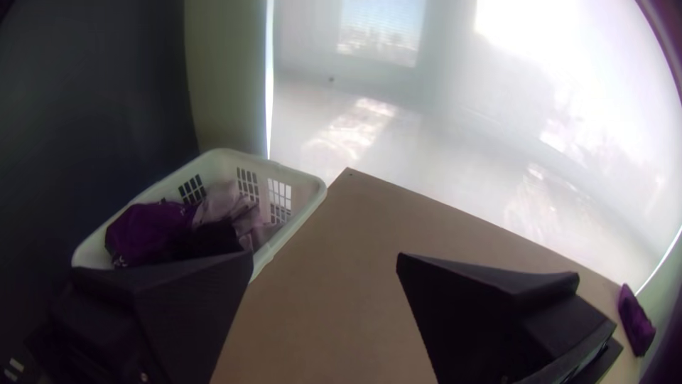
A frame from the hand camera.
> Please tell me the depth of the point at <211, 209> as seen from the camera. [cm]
59.8cm.
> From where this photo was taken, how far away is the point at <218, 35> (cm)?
76.1cm.
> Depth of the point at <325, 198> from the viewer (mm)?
529mm.
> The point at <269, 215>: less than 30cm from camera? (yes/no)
No.
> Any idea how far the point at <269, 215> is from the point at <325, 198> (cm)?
23.1cm.
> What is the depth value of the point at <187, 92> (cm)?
103.2cm.
